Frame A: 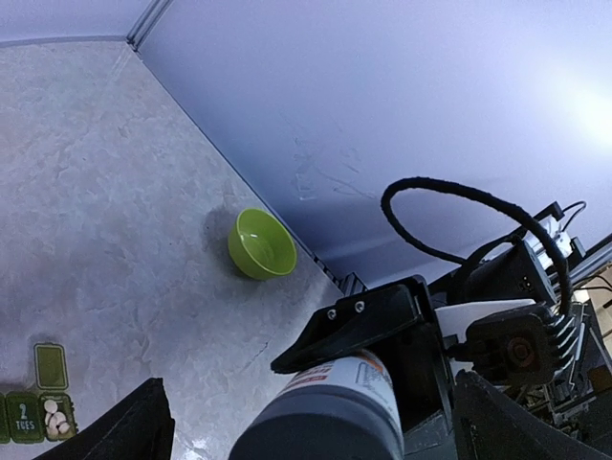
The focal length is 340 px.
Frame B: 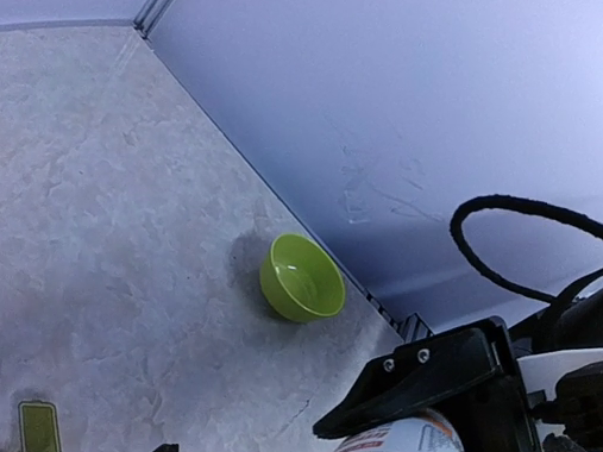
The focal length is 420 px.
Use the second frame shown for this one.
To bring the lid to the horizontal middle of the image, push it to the right.
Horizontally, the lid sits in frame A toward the left.
